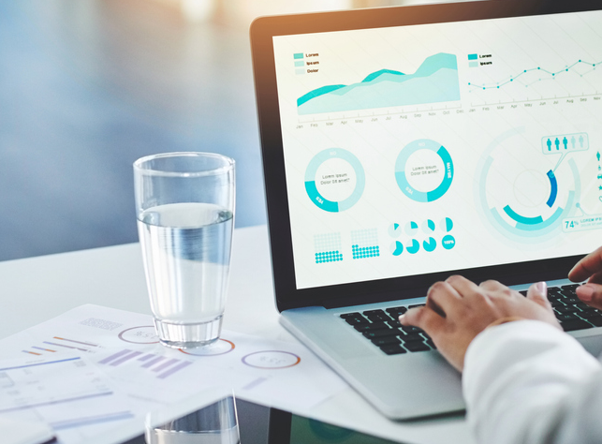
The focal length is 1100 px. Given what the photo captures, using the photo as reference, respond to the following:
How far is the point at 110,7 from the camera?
8.05 meters

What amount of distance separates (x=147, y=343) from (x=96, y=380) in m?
0.09

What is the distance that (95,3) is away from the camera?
8.27 m

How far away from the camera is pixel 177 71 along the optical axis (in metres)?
6.02

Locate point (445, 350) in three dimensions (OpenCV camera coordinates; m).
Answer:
(0.11, 0.10, 0.85)

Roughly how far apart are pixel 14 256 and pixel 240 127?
1590 millimetres

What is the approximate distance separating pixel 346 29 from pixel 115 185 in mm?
3259

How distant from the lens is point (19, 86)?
5736mm

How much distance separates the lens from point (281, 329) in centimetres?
102

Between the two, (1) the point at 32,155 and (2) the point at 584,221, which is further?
(1) the point at 32,155

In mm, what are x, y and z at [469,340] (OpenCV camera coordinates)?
(127, 89, 830)

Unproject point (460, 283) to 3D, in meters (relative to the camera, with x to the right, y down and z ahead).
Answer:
(0.13, 0.05, 0.88)

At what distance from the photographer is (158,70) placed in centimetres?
605

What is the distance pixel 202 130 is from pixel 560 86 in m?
3.81

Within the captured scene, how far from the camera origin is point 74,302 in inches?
42.9

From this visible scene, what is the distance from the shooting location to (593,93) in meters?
1.09

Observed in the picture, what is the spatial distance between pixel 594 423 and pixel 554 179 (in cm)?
53

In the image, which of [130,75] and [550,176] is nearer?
[550,176]

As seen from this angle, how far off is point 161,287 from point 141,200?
8 centimetres

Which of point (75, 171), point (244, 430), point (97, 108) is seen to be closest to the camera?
point (244, 430)

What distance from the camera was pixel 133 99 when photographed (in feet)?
17.8

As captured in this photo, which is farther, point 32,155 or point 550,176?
point 32,155

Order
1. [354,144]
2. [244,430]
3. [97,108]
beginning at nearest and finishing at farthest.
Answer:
[244,430]
[354,144]
[97,108]
